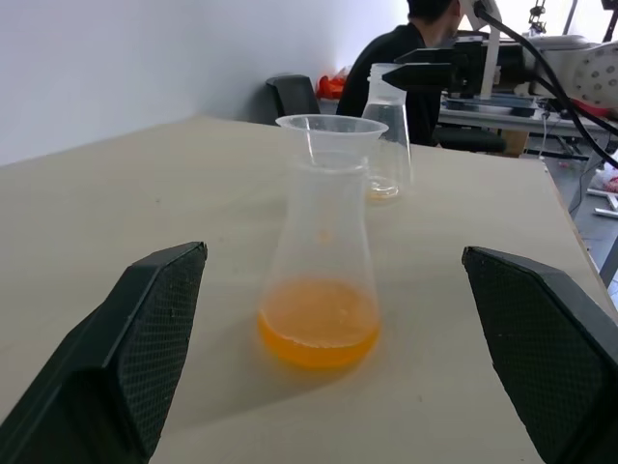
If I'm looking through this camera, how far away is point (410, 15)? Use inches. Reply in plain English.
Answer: Along the camera's viewing axis, point (410, 15) is 38.9 inches out.
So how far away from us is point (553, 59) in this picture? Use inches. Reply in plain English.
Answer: Point (553, 59) appears at a camera distance of 13.2 inches.
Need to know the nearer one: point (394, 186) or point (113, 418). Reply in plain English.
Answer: Point (394, 186) and point (113, 418) differ in depth, and the closer of them is point (113, 418).
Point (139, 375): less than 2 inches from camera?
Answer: No.
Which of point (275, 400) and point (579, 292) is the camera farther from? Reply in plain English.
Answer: Between point (579, 292) and point (275, 400), the one that lies farther from the camera is point (275, 400).
